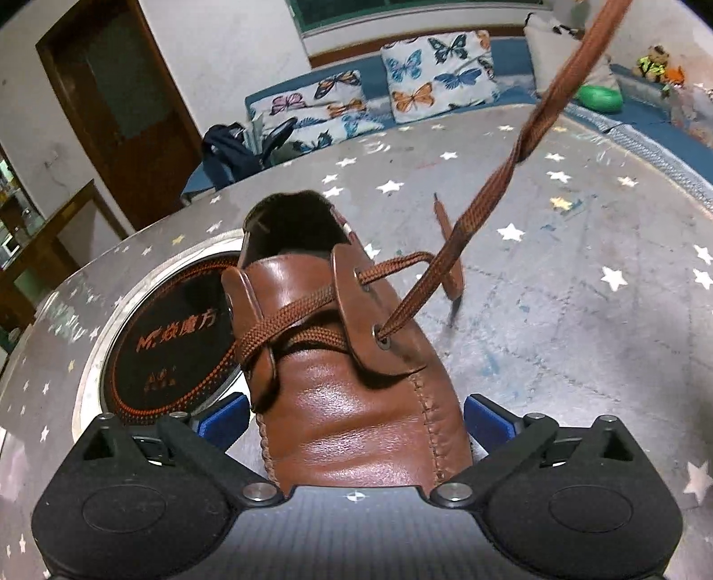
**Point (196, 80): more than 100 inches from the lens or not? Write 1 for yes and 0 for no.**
0

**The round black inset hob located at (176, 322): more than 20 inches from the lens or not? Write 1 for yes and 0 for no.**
0

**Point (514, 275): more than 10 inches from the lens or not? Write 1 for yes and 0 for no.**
0

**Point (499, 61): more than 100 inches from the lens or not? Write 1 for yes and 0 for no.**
0

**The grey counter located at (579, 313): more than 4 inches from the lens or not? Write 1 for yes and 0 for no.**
1

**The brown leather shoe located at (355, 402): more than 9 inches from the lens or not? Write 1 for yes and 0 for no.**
0

